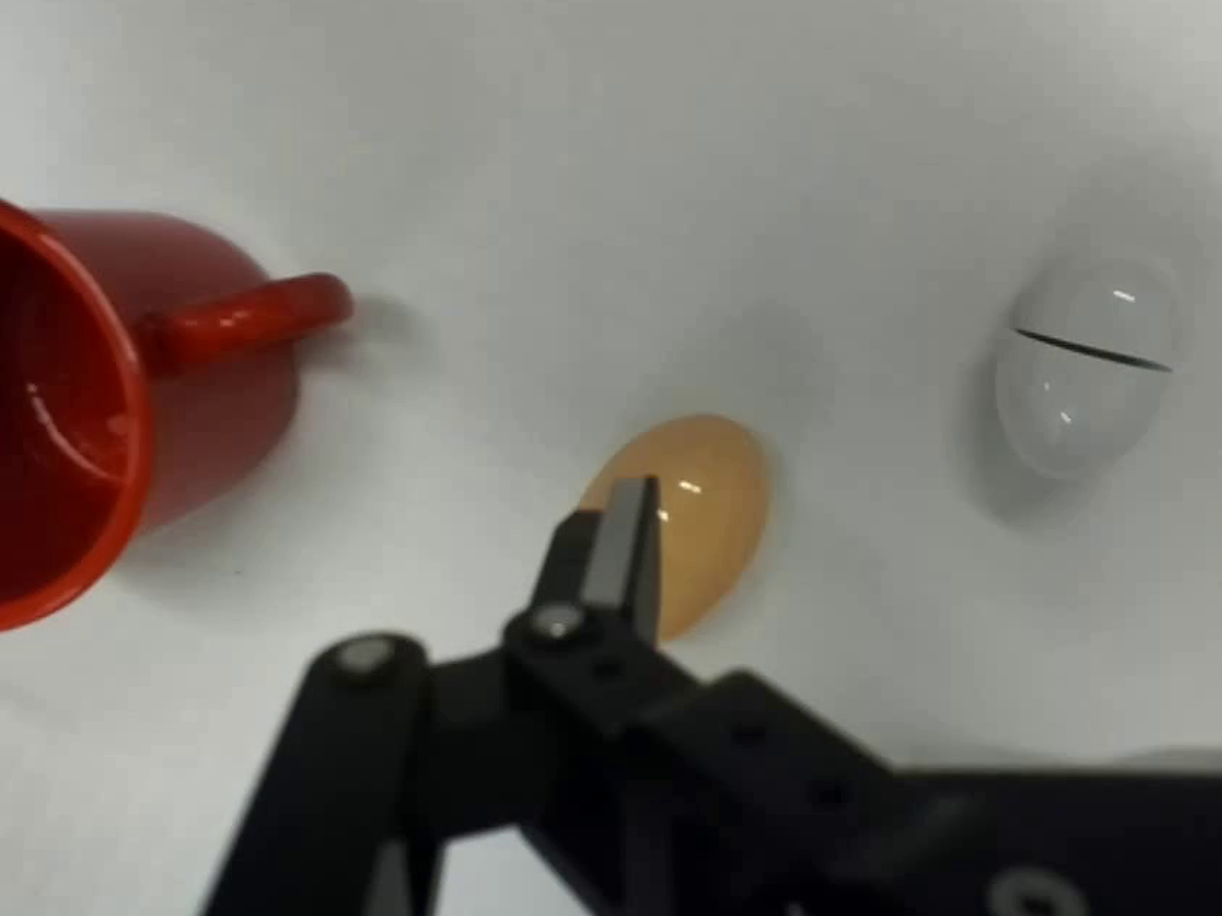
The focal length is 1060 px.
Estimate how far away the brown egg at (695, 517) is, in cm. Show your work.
True size ≈ 4.4 cm
Endpoints: (644, 432), (734, 582)
Apparent size = sqrt((734 - 644)^2 + (582 - 432)^2) = 175 px
Distance from the camera = focal length * true size / apparent size = 1060 * 4.4 / 175 = 26.7 cm
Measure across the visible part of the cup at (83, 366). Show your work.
True size ≈ 8.1 cm
Endpoints: (83, 212), (83, 590)
Apparent size = 590 - 212 = 378 px
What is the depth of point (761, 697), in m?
0.098
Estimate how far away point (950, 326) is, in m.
0.283
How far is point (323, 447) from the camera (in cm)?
29.7
